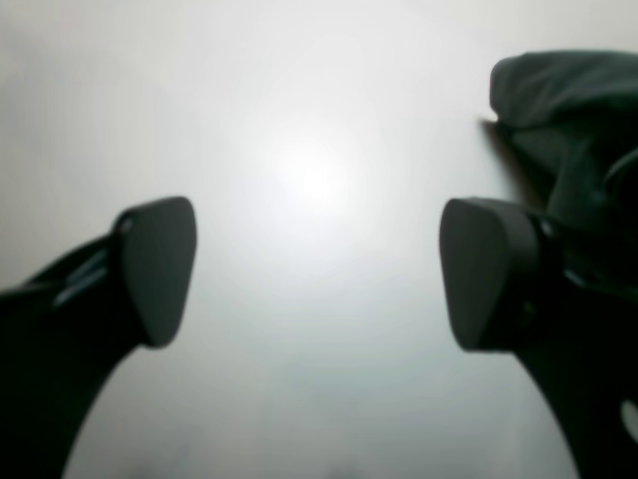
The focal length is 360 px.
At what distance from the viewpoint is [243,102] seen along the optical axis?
0.29 meters

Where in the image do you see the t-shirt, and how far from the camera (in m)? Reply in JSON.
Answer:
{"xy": [614, 126], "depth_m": 0.219}

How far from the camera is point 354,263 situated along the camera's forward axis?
239 mm

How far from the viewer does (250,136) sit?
0.28m

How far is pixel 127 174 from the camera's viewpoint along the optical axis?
0.26 meters

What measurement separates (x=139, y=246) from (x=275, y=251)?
167 mm

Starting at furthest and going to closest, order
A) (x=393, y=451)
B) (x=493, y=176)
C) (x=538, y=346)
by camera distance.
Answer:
(x=493, y=176) > (x=393, y=451) > (x=538, y=346)

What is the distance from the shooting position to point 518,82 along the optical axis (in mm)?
262

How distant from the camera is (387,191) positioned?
0.26 m

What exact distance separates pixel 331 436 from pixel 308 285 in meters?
0.09

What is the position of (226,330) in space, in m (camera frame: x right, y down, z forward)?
(-0.056, 0.054, 0.217)

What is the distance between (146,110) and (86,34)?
108 millimetres

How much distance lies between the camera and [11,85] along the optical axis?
0.942 feet

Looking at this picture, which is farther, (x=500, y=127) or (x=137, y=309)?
(x=500, y=127)

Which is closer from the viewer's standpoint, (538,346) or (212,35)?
(538,346)

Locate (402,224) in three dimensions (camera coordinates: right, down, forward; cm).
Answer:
(5.8, -1.0, 25.3)

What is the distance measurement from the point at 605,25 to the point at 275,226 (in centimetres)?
39.9

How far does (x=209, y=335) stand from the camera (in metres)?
0.21
